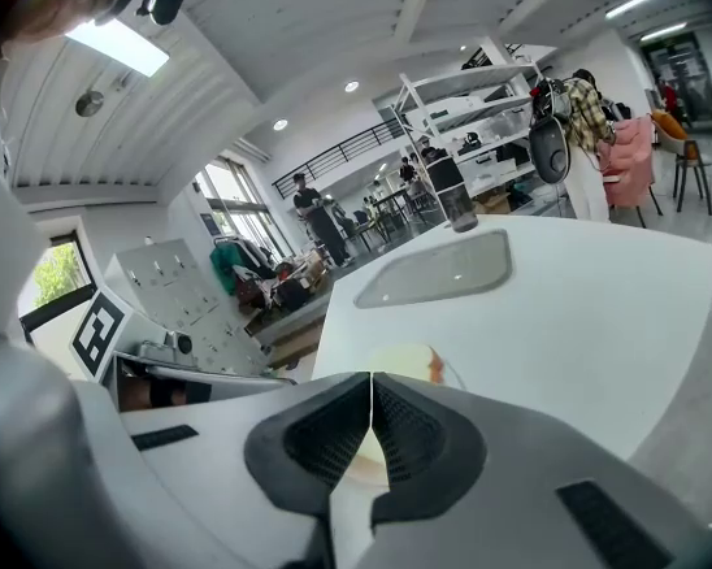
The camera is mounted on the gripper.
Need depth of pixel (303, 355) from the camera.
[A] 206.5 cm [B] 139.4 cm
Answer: A
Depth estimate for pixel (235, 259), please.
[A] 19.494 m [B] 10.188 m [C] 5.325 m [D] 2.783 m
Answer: D
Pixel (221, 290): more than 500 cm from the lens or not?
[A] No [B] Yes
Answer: A
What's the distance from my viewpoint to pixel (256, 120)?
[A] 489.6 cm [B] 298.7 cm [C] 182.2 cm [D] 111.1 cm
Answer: C
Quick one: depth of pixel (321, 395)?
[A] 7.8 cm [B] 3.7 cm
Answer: A
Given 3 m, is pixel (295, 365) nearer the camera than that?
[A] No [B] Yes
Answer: B
